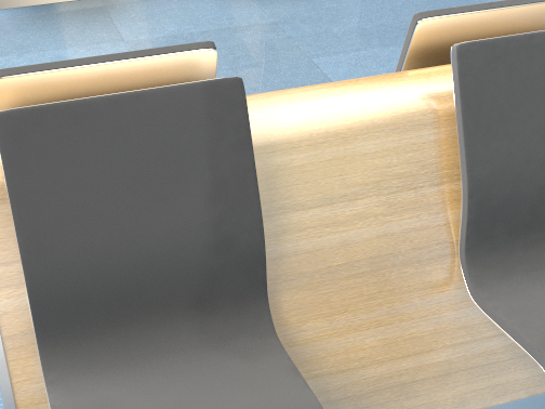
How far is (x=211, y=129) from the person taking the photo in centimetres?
193

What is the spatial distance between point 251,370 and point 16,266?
516 mm

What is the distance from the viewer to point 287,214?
2074mm

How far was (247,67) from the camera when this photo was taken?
422 cm

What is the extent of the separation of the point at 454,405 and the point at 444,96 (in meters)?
0.73

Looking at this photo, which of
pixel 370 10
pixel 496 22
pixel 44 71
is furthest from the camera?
pixel 370 10

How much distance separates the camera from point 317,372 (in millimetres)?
2159

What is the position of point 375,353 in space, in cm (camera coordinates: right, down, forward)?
(24, 34, 220)

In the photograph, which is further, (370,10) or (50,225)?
(370,10)

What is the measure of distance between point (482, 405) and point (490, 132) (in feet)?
2.21

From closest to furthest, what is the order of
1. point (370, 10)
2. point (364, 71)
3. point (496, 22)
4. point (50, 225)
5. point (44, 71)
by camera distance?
point (50, 225)
point (44, 71)
point (496, 22)
point (364, 71)
point (370, 10)

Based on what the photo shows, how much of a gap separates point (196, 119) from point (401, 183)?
0.51m

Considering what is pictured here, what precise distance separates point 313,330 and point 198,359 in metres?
0.30

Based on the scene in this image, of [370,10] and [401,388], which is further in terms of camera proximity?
[370,10]

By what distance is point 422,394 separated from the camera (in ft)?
7.39

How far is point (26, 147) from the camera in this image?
182 cm

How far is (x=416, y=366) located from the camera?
224 cm

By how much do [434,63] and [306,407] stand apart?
96 centimetres

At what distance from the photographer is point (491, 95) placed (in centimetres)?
210

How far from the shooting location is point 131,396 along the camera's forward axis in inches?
73.5

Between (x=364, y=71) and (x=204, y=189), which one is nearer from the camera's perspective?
(x=204, y=189)

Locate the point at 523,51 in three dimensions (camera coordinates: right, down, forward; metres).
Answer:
(0.55, -0.33, 2.11)

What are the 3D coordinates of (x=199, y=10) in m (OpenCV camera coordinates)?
(-0.36, -0.97, 4.83)
